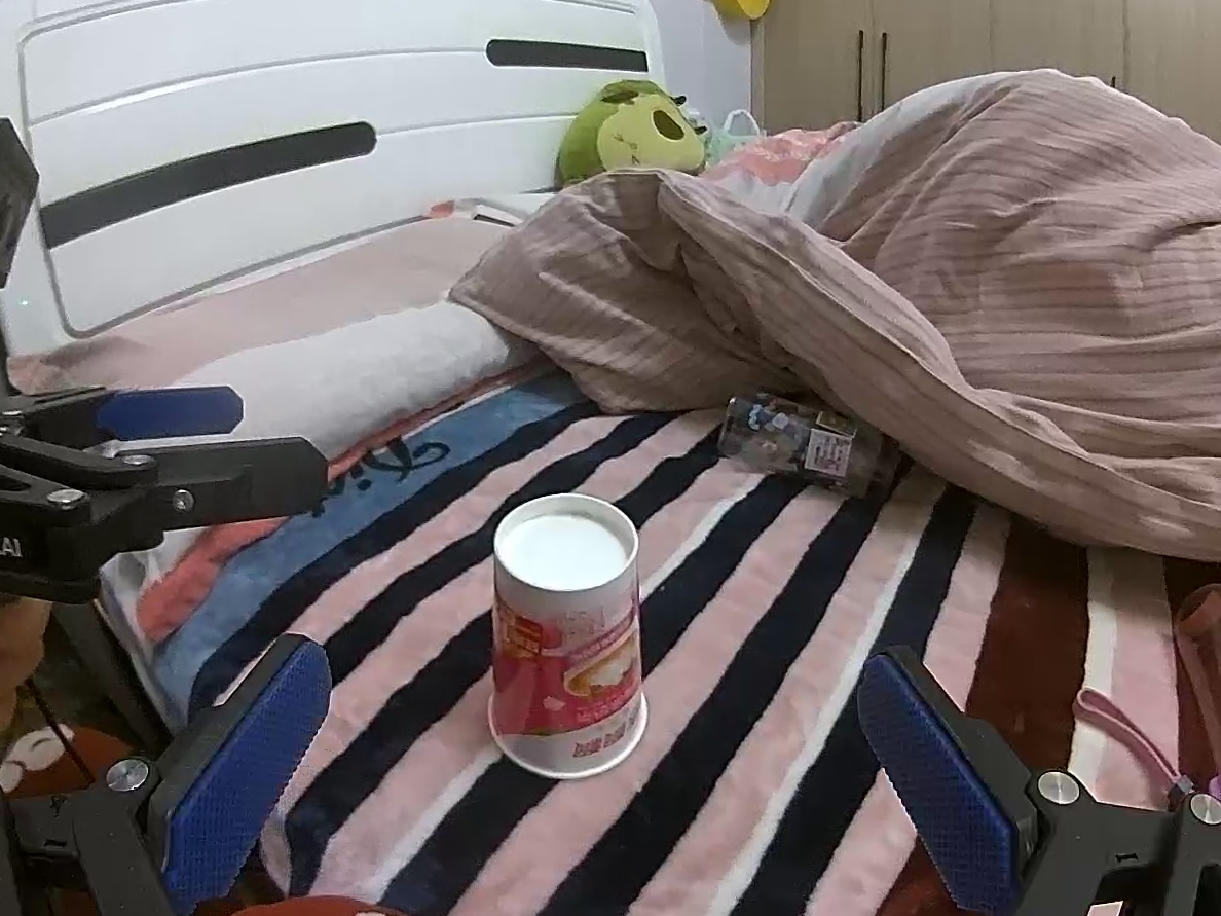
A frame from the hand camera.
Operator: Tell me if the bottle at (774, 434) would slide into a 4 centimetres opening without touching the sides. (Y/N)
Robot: N
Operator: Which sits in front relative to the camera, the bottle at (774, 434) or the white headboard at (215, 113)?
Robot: the bottle
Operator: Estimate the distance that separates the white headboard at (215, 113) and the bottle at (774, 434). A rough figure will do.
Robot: 81 centimetres
